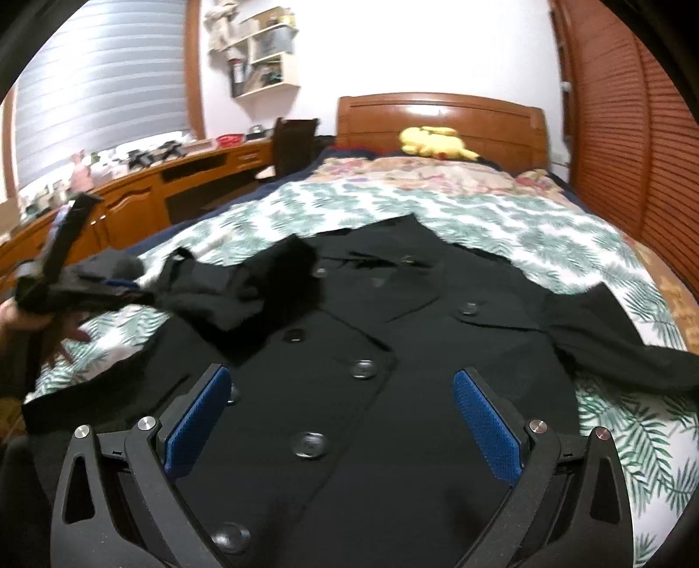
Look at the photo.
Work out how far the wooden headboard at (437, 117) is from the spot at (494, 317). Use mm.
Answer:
Just about 1657 millimetres.
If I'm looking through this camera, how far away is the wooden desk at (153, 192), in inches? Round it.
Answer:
It's roughly 40 inches from the lens.
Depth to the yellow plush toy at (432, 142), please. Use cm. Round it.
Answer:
Looks like 132 centimetres.
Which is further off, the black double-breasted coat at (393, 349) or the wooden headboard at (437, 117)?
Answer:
The farther one is the wooden headboard.
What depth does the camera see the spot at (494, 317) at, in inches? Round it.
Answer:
Approximately 11 inches.
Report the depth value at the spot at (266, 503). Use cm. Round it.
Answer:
Looks like 13 centimetres.
